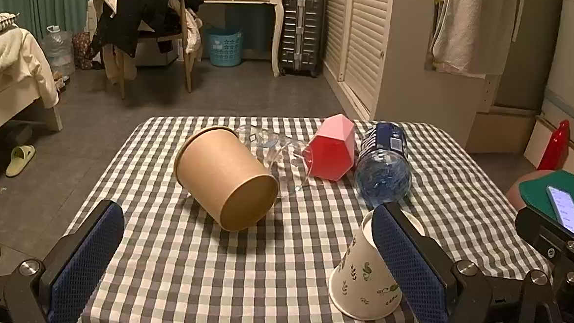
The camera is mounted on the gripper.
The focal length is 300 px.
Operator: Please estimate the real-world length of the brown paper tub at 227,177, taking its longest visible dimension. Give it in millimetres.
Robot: At full length, the brown paper tub at 227,177 measures close to 117 mm.
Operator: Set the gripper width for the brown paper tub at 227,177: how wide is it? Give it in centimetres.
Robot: The brown paper tub at 227,177 is roughly 7.5 cm across.
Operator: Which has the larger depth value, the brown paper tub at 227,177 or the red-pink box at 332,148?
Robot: Given the brown paper tub at 227,177 and the red-pink box at 332,148, the farther one from the lens is the red-pink box.
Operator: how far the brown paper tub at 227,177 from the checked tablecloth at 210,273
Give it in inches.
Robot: The actual distance between the brown paper tub at 227,177 and the checked tablecloth at 210,273 is close to 3.7 in.
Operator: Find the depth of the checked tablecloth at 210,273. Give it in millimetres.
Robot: From the viewpoint of this photo, the checked tablecloth at 210,273 is 255 mm away.
